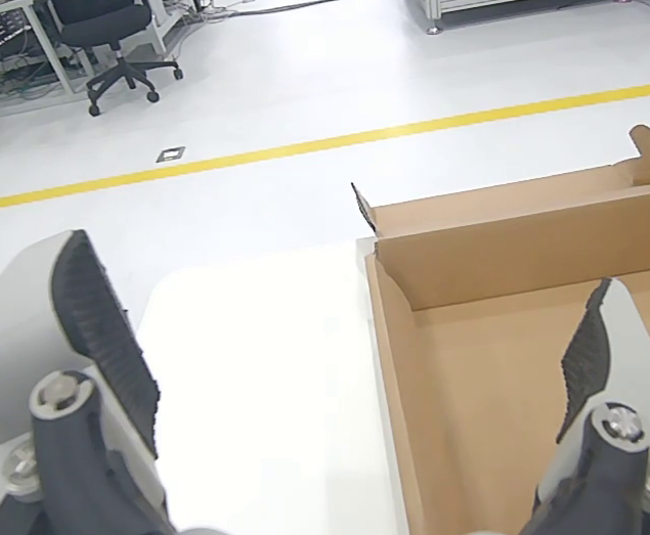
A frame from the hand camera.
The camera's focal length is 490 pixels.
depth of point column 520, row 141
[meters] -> About 1.82 m.
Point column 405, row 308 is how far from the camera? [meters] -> 0.38 m or so.
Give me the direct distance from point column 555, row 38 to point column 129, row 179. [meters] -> approx 2.22 m
